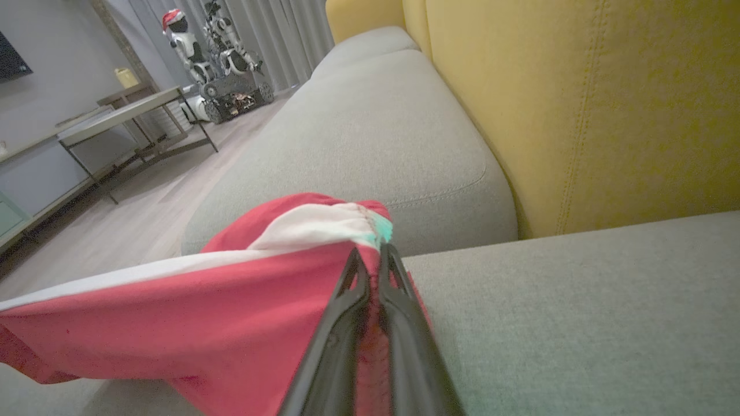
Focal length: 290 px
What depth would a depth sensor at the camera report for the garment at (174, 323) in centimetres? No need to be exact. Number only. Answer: 15
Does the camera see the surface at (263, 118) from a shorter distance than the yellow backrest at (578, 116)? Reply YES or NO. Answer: NO
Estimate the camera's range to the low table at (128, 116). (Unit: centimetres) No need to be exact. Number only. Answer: 161
